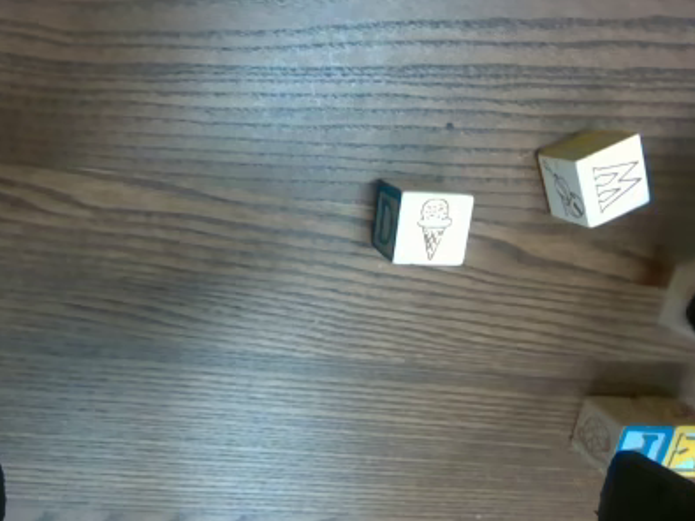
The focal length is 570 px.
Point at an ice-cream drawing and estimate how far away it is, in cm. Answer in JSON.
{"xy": [435, 222], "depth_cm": 22.4}
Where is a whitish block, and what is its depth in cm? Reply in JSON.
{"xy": [595, 171], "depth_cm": 22.9}
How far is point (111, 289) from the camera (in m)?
0.24
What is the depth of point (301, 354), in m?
0.27
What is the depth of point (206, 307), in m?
0.25
